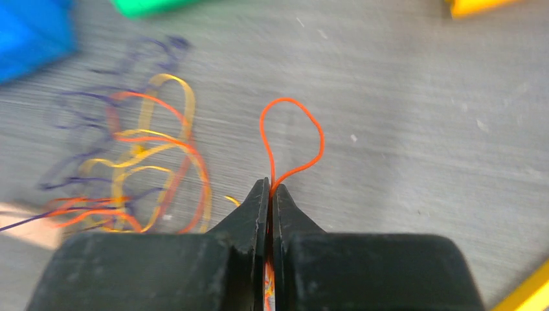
Question: How far off is the spot at (6, 195) from whoever took this picture in centimeters?
Answer: 27.1 centimetres

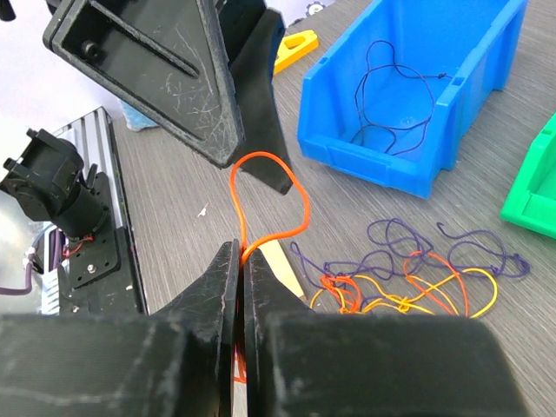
Question: How far off is the spot at (552, 50) from whoever took this picture in centimeters?
Answer: 47.9 centimetres

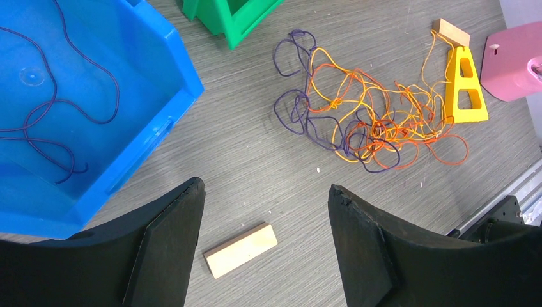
Question: How far off is the spot at (100, 96) from whoever took this picture in centimeters?
Answer: 25.1 centimetres

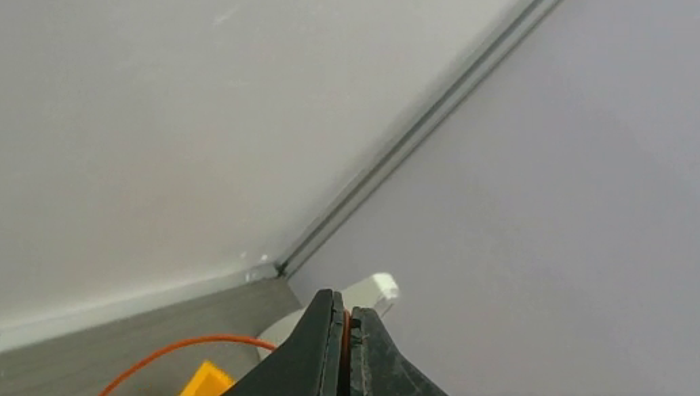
Question: How far off is the spot at (540, 56) from whoever took this picture in centimeters?
Answer: 74.6 centimetres

